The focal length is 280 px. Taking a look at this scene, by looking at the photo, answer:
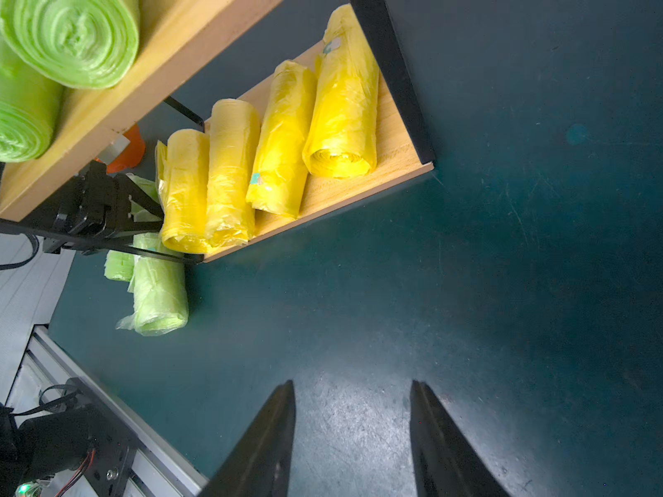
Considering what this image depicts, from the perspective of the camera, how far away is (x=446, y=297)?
8.37 inches

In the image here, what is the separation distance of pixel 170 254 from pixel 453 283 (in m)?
0.310

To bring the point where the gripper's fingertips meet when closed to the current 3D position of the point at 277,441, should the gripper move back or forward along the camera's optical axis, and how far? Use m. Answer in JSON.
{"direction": "back", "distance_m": 0.018}

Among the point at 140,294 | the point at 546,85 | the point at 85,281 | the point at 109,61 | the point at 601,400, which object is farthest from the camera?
the point at 85,281

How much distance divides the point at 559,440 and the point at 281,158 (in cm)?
28.0

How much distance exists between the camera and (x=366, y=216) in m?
0.263

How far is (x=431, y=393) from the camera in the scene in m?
0.081

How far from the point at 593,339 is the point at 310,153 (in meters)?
0.233

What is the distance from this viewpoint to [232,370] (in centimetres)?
30.0

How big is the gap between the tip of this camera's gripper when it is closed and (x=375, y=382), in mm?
143

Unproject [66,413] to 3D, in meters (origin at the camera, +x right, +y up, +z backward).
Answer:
(-0.330, -0.193, -0.364)

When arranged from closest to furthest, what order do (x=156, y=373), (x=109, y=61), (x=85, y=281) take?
1. (x=109, y=61)
2. (x=156, y=373)
3. (x=85, y=281)

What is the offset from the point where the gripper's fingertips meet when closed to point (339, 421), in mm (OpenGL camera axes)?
(3, -84, -137)

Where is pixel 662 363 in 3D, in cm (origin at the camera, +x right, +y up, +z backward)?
(18.7, -6.0, -15.0)

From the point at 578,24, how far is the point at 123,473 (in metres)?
0.601

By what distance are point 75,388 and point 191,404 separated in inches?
9.20

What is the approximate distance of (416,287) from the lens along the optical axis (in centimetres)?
22.5

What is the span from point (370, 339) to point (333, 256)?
3.14 inches

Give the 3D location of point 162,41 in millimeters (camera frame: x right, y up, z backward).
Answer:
(-78, 89, -130)

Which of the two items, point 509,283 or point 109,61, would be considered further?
point 509,283

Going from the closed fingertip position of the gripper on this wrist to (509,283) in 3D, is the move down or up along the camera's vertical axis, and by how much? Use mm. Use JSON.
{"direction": "up", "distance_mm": 26}

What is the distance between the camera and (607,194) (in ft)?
0.583

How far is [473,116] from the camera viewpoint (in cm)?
23.3

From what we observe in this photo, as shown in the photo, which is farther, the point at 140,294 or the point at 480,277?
the point at 140,294

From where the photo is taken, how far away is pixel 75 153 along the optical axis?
0.168 metres

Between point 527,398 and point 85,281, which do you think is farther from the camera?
point 85,281

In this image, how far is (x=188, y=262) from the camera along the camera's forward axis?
35.4 centimetres
